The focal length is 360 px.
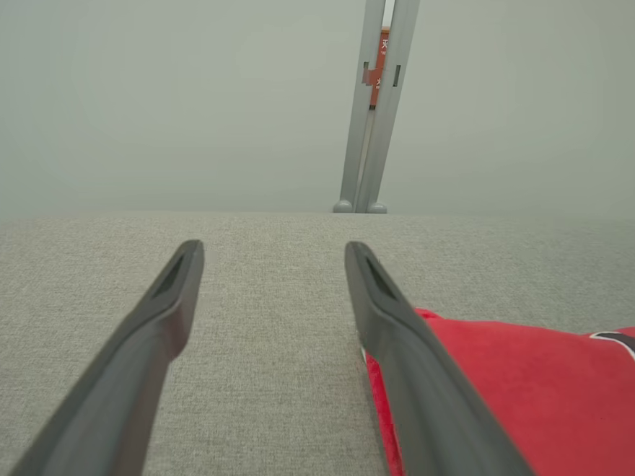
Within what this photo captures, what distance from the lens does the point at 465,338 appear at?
199mm

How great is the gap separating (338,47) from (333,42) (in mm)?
14

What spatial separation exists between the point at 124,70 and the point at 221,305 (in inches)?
20.27

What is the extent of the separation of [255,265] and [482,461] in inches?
10.21

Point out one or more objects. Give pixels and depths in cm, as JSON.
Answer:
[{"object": "garment", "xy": [553, 403], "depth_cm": 18.5}]

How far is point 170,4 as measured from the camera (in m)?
0.514

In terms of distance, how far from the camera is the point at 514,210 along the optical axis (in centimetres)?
79.6

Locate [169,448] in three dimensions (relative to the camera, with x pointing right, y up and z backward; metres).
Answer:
(-0.075, -0.108, -0.170)

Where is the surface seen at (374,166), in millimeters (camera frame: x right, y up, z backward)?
(110, 141, -706)

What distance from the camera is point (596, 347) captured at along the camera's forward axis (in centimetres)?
21.3

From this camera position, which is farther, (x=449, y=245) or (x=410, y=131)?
(x=410, y=131)

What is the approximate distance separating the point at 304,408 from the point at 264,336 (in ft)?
0.184

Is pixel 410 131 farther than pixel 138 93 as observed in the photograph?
Yes

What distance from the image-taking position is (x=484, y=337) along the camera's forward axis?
0.664ft

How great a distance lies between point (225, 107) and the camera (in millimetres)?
609

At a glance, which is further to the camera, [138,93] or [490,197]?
[490,197]

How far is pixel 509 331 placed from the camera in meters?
0.212

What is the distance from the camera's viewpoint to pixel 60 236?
0.326m
